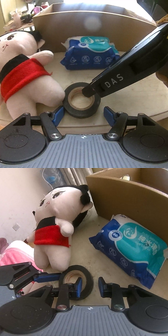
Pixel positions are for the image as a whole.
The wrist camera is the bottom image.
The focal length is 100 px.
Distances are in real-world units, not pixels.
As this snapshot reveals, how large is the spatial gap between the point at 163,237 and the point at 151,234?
3.1cm

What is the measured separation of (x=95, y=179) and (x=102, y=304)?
0.24 m

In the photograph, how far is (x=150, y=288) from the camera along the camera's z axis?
0.347 feet

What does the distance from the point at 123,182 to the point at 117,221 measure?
0.225ft

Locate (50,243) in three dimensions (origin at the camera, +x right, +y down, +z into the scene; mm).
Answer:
(-62, -16, 168)

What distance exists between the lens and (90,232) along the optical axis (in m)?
0.24

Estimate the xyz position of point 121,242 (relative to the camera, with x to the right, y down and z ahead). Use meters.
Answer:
(0.051, -0.014, 0.126)

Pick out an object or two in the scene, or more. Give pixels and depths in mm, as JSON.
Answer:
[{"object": "roll", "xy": [87, 283], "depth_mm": 164}, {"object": "large open cardboard box", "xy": [143, 206], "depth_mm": 117}, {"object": "doll", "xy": [57, 226], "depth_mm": 169}]

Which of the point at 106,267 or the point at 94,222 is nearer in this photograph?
the point at 106,267

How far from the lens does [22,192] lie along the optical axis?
0.86 metres

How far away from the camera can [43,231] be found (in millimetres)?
172

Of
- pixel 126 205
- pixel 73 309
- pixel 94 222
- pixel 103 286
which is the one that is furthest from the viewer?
pixel 94 222

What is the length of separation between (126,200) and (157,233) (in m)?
0.08

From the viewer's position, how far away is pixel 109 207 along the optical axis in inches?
7.67

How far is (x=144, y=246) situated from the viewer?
0.11m

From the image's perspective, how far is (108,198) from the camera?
17.2 cm

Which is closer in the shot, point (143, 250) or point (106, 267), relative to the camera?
point (143, 250)

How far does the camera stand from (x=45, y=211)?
0.577 ft
